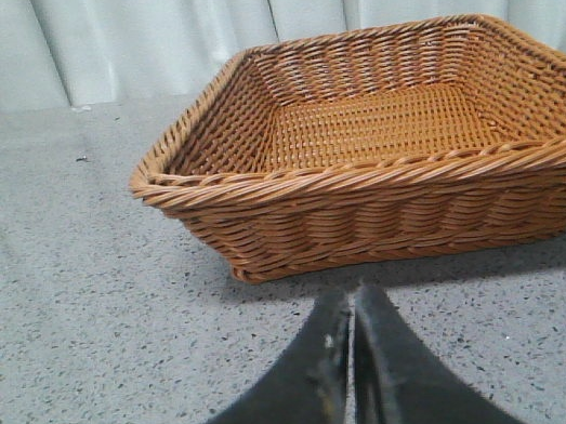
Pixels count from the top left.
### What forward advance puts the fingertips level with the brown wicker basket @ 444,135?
Approx. 28.1 cm.

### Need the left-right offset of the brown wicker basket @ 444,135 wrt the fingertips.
Roughly 7.5 cm right for the brown wicker basket @ 444,135.

